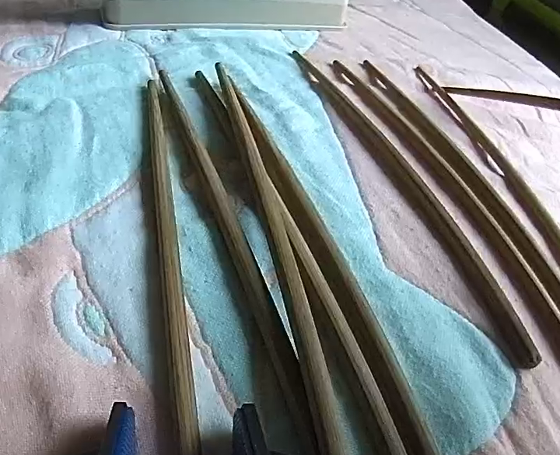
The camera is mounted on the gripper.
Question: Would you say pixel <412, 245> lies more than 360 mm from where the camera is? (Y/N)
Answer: N

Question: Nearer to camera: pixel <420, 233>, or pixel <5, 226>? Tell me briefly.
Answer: Pixel <5, 226>, by the look of it.

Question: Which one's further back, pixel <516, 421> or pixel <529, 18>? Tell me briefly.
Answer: The farther one is pixel <529, 18>.

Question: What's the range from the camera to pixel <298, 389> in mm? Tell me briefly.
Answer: Close to 137 mm.

